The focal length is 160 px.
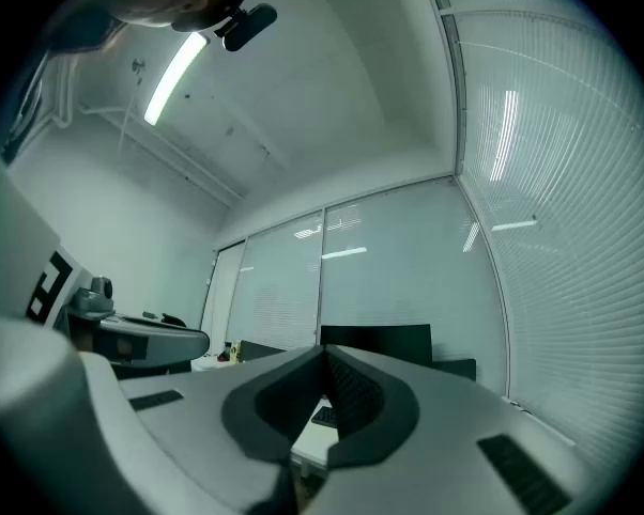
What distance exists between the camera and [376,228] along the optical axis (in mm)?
1247

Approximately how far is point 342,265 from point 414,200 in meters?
0.786

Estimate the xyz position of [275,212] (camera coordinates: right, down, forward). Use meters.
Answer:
(-0.623, -0.613, 2.094)

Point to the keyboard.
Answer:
[323,416]

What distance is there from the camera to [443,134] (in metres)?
1.009

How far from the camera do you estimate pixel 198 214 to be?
2654 millimetres

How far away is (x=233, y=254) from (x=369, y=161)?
225.8 centimetres

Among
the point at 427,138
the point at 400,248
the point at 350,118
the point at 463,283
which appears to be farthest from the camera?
the point at 350,118

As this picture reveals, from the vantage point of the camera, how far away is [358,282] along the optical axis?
44.88 inches

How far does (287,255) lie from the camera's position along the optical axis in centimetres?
164.4

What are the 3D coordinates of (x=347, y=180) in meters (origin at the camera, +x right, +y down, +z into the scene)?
(0.265, -0.827, 1.625)

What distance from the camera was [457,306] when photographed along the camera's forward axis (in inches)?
29.46

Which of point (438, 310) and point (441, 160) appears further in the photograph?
point (441, 160)

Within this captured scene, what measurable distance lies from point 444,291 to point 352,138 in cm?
221.0

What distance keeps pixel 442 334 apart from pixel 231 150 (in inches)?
137.73

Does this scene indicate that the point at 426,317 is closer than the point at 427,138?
Yes

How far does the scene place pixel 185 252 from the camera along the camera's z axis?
230.4 centimetres

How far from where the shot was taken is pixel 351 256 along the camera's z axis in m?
1.258
